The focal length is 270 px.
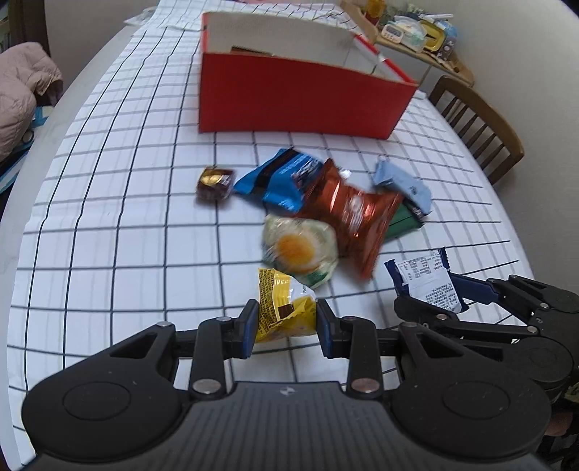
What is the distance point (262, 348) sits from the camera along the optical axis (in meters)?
0.195

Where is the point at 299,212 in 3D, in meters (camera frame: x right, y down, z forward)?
(0.010, -0.025, 0.230)

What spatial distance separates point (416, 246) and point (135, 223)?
0.967ft

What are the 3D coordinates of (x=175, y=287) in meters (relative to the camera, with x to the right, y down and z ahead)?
(-0.089, 0.037, 0.202)

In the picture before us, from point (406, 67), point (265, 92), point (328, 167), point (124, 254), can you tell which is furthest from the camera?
point (406, 67)

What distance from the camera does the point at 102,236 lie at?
0.671ft

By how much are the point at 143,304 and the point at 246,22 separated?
43.5cm

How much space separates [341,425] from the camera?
47mm

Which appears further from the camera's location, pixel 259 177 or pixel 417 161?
pixel 417 161

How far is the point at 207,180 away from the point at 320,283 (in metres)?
0.132

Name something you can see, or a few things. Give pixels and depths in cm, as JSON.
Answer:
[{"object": "bright blue packet", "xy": [279, 179], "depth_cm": 24.4}, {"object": "small brown sweet", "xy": [214, 183], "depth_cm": 23.0}, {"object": "yellow snack packet", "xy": [284, 308], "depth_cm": 14.0}]

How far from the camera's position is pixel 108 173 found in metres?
0.239

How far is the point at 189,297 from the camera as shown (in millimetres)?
201

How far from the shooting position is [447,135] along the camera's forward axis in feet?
1.546

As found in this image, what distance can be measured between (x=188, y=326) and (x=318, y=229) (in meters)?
0.127

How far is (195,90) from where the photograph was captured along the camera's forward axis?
0.342m

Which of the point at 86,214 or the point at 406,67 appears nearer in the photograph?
the point at 86,214

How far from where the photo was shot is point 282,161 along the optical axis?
0.857 ft
